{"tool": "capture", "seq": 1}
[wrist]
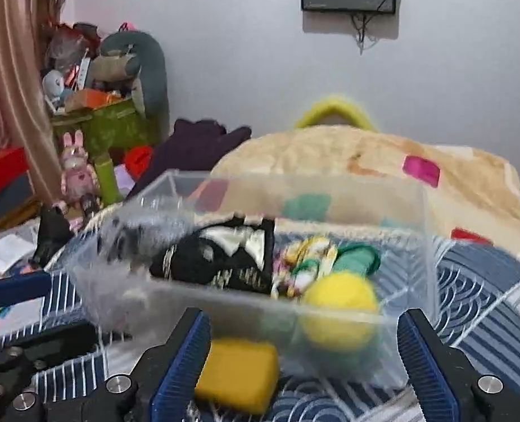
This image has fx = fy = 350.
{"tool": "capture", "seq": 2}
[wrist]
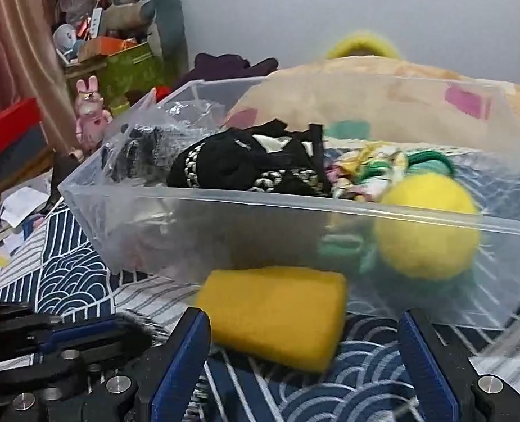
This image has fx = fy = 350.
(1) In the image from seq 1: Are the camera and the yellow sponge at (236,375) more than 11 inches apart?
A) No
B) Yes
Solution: A
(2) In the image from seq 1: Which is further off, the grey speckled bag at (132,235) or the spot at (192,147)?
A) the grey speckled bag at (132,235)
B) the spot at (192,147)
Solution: B
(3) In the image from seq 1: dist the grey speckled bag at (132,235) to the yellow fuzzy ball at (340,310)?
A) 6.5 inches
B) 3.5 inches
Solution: A
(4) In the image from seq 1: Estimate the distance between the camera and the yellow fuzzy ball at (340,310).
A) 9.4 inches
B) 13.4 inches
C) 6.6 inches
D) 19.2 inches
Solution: C
